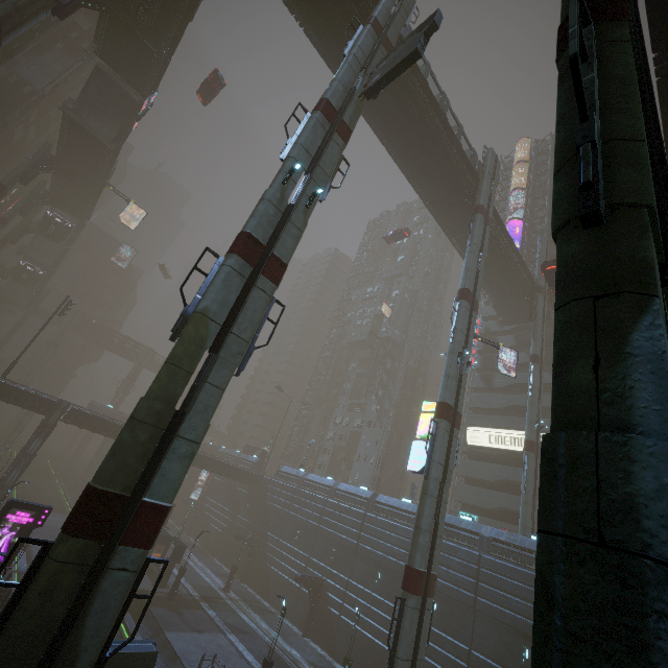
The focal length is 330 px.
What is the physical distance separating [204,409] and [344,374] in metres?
61.7

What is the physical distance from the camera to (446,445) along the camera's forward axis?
20.0 metres

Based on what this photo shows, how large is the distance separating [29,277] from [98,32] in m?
49.2

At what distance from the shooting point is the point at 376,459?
5472 centimetres

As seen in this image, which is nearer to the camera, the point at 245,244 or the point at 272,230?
the point at 245,244

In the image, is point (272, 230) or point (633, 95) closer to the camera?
point (633, 95)

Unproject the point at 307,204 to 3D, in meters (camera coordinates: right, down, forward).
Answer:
(-1.15, -5.60, 14.39)

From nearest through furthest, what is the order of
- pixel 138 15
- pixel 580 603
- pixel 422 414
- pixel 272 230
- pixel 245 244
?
pixel 580 603, pixel 245 244, pixel 272 230, pixel 422 414, pixel 138 15

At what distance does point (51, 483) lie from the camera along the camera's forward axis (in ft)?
197

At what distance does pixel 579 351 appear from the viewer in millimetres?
2508

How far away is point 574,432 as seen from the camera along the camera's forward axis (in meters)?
2.21

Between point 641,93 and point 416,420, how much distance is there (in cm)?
6379

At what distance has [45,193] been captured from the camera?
49.9 m

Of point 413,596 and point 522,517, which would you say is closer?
point 413,596

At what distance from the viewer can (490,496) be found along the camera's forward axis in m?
38.4

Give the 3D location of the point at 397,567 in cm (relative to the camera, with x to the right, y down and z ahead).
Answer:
(565, 2089, 2991)

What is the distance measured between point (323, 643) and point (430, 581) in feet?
71.0

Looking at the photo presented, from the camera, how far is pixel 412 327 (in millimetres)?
66938

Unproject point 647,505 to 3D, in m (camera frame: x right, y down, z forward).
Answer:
(1.71, 0.94, 1.82)

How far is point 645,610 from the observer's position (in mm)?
1633

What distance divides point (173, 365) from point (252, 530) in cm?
4340

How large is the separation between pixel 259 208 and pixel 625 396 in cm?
1282

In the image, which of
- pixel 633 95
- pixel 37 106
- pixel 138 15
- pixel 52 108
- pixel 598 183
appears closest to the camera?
pixel 598 183
